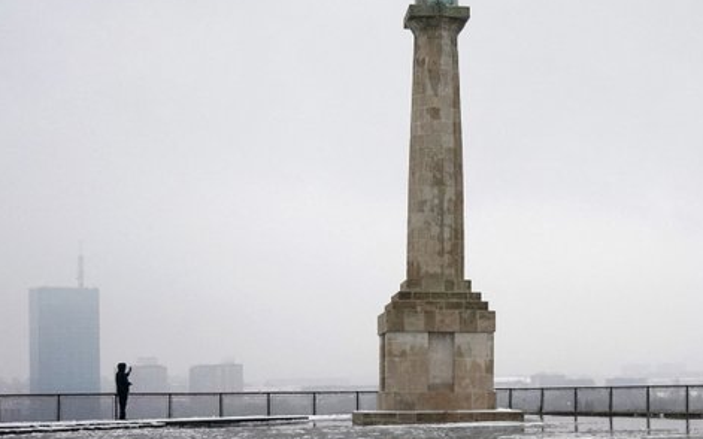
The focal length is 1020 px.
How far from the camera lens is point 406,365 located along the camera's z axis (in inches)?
959

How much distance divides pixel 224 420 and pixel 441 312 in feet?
22.0

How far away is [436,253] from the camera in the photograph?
25193mm

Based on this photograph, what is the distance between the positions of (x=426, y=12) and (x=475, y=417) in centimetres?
1009

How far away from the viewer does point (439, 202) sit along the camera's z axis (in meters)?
25.4

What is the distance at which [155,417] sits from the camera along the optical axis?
30.1 m

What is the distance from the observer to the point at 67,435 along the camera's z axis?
21602 mm

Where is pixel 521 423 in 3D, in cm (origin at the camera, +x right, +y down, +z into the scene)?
(411, 492, 2410)

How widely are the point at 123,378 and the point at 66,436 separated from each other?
7601mm

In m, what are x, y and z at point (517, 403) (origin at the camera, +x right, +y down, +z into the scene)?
(5.36, 5.97, 32.34)

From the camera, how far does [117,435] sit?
72.3 feet

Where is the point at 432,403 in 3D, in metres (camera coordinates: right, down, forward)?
(1.95, 4.47, 24.36)

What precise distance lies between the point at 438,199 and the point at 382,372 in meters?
4.53

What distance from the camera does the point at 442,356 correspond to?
24555mm

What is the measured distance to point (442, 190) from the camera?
25.4m

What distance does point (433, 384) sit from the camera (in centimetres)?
2441
